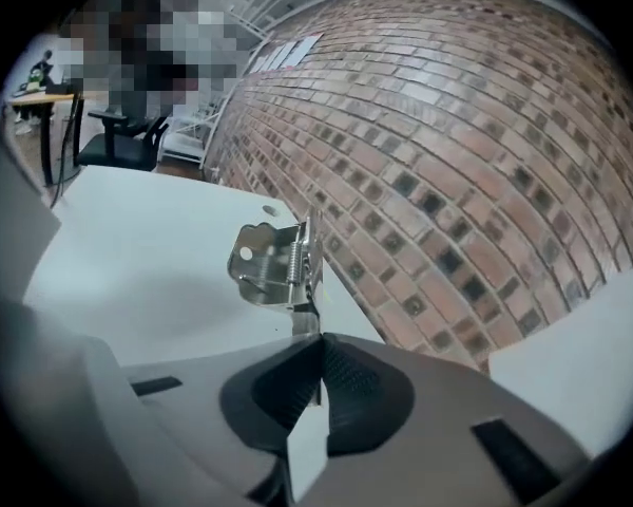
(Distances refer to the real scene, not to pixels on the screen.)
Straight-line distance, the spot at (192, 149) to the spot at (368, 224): 272.9 centimeters.
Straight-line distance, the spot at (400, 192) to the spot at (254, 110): 116.1 centimeters.
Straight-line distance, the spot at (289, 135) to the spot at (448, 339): 84.7 centimeters.
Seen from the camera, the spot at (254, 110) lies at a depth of 81.8 centimeters.
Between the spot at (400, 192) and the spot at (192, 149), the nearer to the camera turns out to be the spot at (400, 192).
